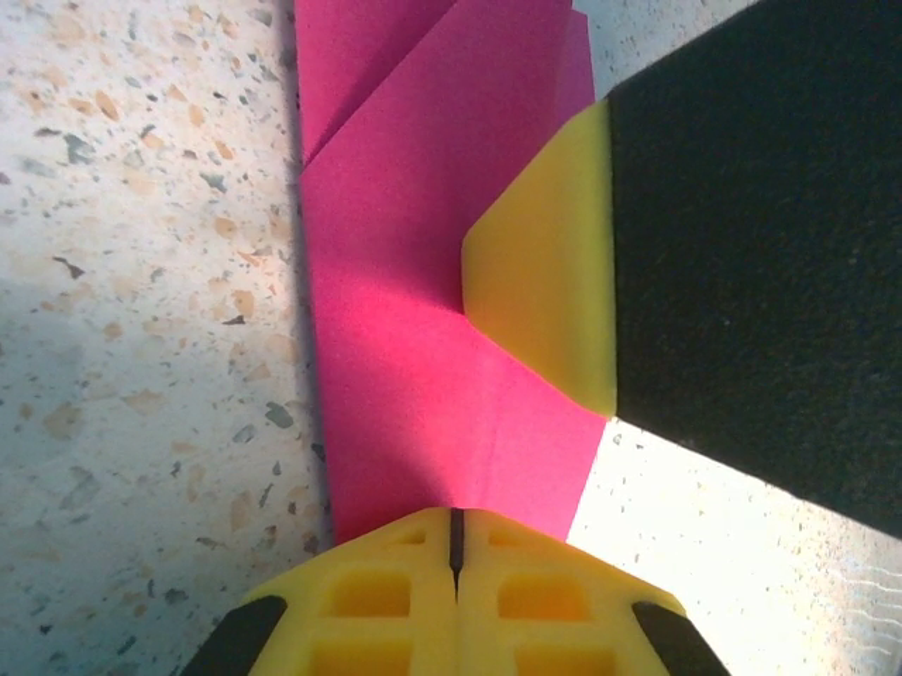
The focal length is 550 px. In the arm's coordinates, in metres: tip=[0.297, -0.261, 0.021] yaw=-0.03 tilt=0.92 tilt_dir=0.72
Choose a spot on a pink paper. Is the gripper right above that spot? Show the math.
Pink paper: pixel (437, 421)
Where the gripper would land: (414, 526)
Offset right in the picture ≈ 0.000 m
Offset up in the picture ≈ 0.020 m
Picture right, in the arm's axes = (cos(yaw), sin(yaw)) = (cos(-0.03), sin(-0.03)) = (1.000, -0.030)
Picture up, in the arm's axes = (-sin(yaw), cos(yaw)) = (0.030, 1.000)
Move = offset right · picture right + offset up · picture up = 0.000 · (1.000, -0.030) + 0.020 · (0.030, 1.000) = (0.001, 0.020) m
Target = tip + move = (0.297, -0.261) + (0.001, 0.020) = (0.298, -0.241) m
Length of the move = √(0.001² + 0.020²) = 0.02002 m
Lined up (within 0.02 m)? 0.02002 ≥ 0.02, so no
